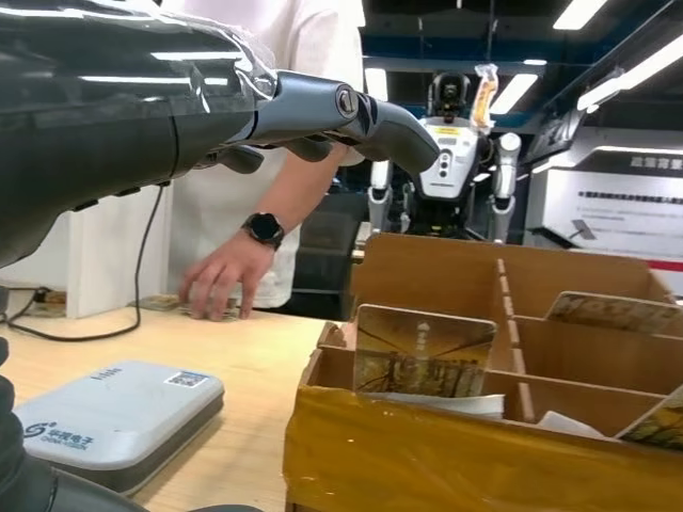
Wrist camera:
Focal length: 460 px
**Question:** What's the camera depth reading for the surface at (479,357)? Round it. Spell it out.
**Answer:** Eight inches.

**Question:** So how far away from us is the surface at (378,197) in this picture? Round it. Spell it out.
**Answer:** Eighty-eight inches.

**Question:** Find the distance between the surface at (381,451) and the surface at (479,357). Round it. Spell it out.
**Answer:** Two inches.

